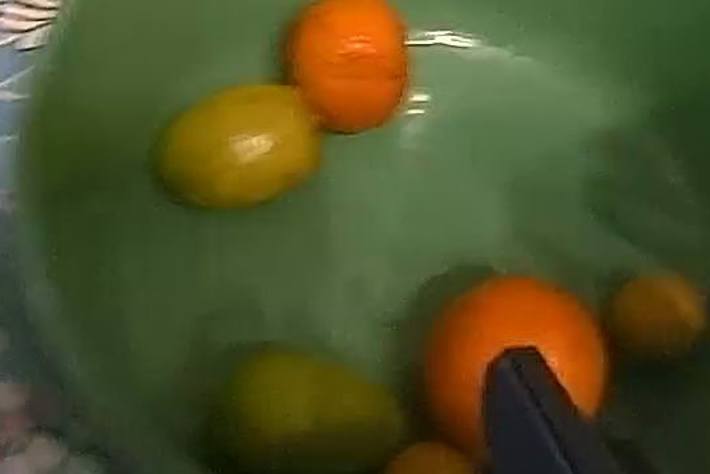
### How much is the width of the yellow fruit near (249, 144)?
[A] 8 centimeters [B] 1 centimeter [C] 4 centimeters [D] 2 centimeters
C

